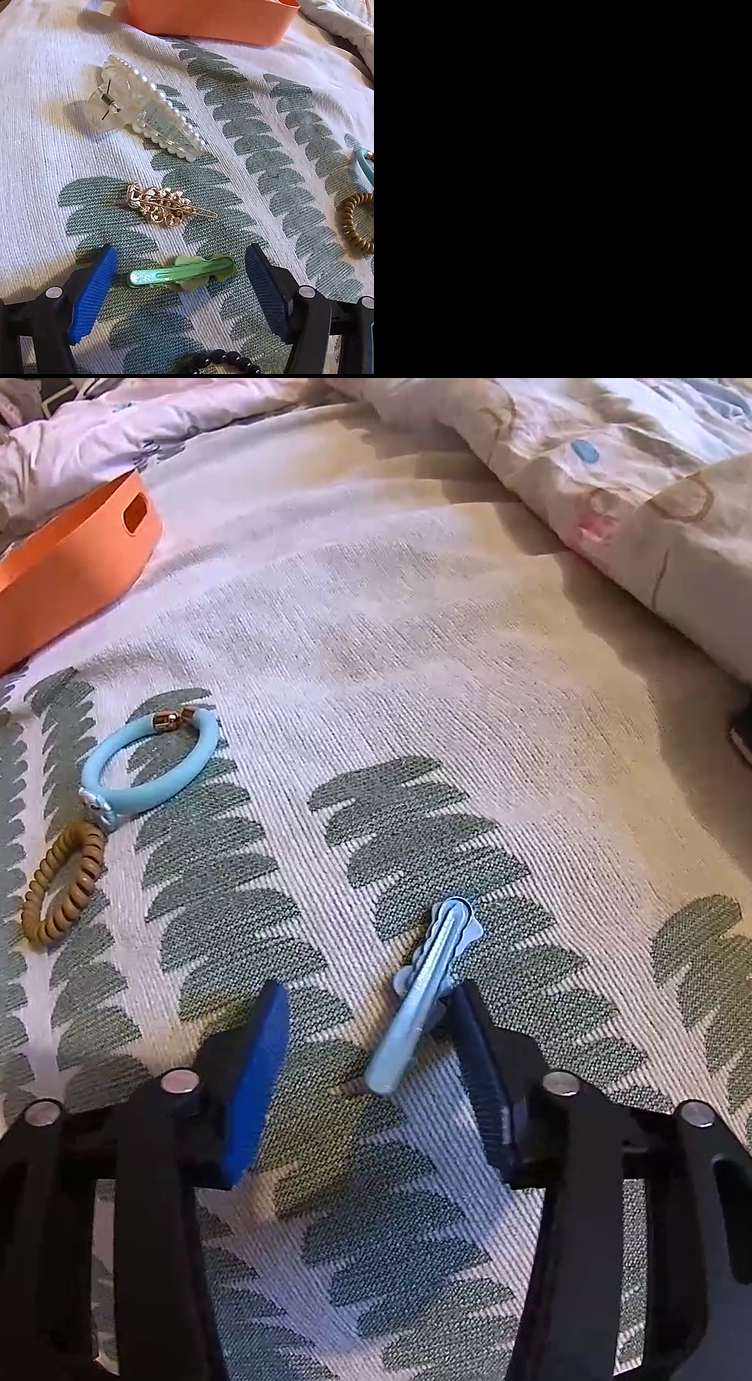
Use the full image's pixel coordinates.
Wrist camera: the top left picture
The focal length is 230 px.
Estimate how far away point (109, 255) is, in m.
0.105
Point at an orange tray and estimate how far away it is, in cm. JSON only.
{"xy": [206, 1], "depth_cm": 16.6}
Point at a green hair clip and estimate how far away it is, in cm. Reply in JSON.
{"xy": [182, 272], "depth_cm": 11.1}
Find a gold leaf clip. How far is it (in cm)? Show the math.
Location: (166, 207)
Opposite edges: (125, 197), (214, 217)
Apparent size = √((214 - 125)² + (217 - 197)²) = 91 px
True size ≈ 5.3 cm
Distance = focal length · true size / apparent size = 230 · 5.3 / 91 = 13.4 cm
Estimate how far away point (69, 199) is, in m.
0.118
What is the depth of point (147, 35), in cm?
18.6
